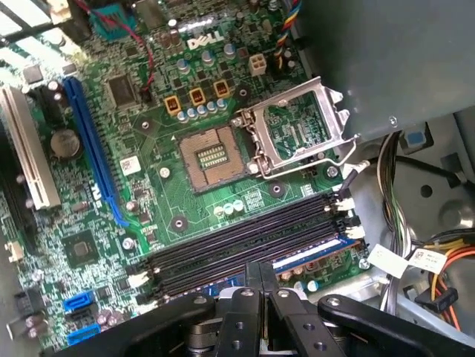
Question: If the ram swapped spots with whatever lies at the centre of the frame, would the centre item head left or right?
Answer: Right.

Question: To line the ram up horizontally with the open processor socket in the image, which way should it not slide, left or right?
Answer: Right.

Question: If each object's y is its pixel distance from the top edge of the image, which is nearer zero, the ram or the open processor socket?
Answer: The open processor socket.

